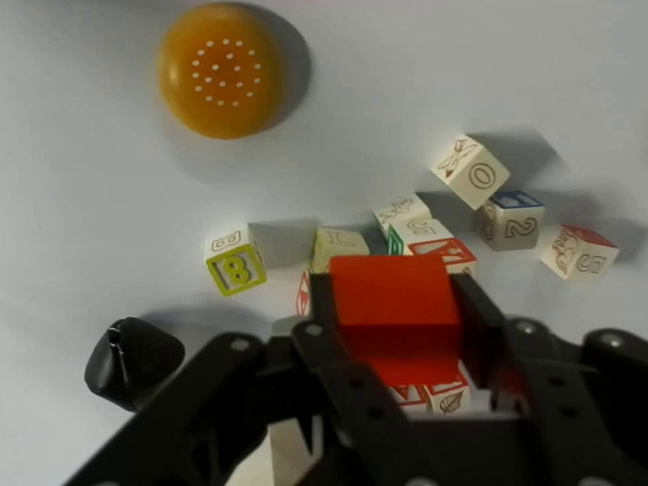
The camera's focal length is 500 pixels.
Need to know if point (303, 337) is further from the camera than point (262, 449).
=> No
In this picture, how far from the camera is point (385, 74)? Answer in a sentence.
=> Point (385, 74) lies at roughly 29.9 centimeters from the camera.
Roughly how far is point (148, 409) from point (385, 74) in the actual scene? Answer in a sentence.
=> Taking depth into account, point (148, 409) and point (385, 74) are 25.4 centimeters apart.
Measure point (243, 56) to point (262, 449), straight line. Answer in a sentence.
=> The segment joining point (243, 56) and point (262, 449) has a length of 25.4 centimeters.
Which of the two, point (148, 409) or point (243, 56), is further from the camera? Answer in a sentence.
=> In this photo, of point (148, 409) and point (243, 56), the more distant one is point (243, 56).
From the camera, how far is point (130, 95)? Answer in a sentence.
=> The distance from the camera to point (130, 95) comes out to 27.9 centimeters.
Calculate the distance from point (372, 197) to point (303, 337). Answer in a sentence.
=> The Euclidean distance from point (372, 197) to point (303, 337) measures 22.3 centimeters.
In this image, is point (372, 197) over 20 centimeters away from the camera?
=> Yes
